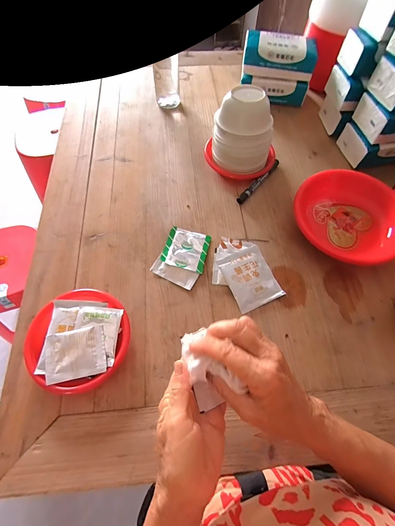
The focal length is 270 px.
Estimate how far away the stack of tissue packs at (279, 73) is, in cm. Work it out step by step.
Endpoints: (242, 62), (313, 71)
Real span ≈ 16.8 cm
Span in the image = √((313 - 242)² + (71 - 62)²) = 72 px
Distance = focal length × real span / span in the image = 270 × 16.8 / 72 = 63.0 cm
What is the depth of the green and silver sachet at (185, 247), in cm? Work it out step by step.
Endpoints: (165, 243), (207, 256)
Real span ≈ 7.5 cm
Span in the image = √((207 - 165)² + (256 - 243)²) = 44 px
Distance = focal length × real span / span in the image = 270 × 7.5 / 44 = 46.0 cm
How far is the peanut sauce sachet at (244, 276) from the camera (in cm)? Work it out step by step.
Endpoints: (221, 240), (260, 306)
Real span ≈ 12.6 cm
Span in the image = √((260 - 221)² + (306 - 240)²) = 77 px
Distance = focal length × real span / span in the image = 270 × 12.6 / 77 = 44.2 cm
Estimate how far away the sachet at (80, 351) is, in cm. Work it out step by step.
Endpoints: (45, 361), (105, 348)
Real span ≈ 8.5 cm
Span in the image = √((105 - 45)² + (361 - 348)²) = 61 px
Distance = focal length × real span / span in the image = 270 × 8.5 / 61 = 37.6 cm
